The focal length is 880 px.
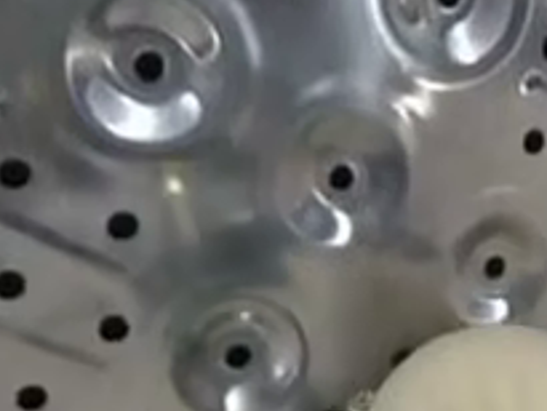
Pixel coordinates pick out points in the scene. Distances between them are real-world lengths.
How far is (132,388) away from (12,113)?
0.069m

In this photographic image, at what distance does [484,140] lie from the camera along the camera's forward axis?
0.226m

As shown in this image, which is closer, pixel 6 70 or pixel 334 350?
pixel 6 70

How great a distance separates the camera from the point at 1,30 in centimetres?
19.8

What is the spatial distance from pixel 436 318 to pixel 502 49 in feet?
0.241

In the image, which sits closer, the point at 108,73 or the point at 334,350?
the point at 108,73

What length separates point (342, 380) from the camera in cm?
23.4

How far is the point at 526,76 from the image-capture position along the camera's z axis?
0.224 metres

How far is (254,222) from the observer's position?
22.0 cm

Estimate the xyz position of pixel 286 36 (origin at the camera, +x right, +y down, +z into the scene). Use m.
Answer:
(0.004, -0.039, 0.210)

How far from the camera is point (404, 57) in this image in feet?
0.712

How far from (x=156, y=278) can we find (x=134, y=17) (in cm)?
5.9

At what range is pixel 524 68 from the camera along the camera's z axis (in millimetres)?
223

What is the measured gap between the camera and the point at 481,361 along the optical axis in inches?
8.78

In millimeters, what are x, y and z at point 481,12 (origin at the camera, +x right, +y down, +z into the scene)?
(52, -48, 218)

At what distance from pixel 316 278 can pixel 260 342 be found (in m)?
0.021

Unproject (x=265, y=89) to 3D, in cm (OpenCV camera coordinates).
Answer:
(-0.1, -2.7, 21.3)

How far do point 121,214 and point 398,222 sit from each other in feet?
0.221

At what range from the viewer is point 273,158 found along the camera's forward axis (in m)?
0.217

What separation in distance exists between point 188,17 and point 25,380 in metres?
0.091
